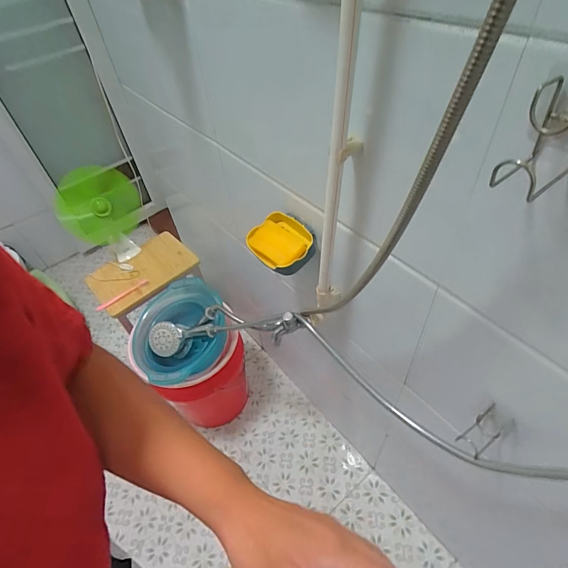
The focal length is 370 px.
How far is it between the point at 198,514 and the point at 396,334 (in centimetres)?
54.4

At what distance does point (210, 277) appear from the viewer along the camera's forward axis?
182.0 cm

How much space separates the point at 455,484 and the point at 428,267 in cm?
83.2

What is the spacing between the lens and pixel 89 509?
272mm

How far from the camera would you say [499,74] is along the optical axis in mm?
315

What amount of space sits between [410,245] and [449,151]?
0.523ft

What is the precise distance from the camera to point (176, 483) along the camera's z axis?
0.284m

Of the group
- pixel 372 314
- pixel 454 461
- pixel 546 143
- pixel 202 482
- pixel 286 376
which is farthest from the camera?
pixel 286 376

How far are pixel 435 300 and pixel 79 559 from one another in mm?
487

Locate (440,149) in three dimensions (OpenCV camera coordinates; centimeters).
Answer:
(13.0, -11.1, 30.4)

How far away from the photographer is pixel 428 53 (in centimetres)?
37.5

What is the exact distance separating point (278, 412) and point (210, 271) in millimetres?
799

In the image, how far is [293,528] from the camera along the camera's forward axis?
0.826 ft

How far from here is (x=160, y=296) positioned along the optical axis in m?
1.187

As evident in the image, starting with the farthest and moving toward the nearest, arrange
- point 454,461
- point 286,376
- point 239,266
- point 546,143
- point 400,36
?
point 239,266 → point 286,376 → point 454,461 → point 400,36 → point 546,143

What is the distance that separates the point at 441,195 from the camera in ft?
1.455

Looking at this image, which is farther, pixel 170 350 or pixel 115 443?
pixel 170 350

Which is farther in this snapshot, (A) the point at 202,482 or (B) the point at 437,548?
(B) the point at 437,548

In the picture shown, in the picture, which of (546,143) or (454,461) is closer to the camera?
(546,143)

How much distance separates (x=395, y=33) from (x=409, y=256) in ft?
0.927

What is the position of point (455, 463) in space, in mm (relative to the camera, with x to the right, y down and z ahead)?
(491, 514, 1045)

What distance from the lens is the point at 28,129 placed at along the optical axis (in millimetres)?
1735

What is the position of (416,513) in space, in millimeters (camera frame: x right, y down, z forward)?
(404, 697, 1113)
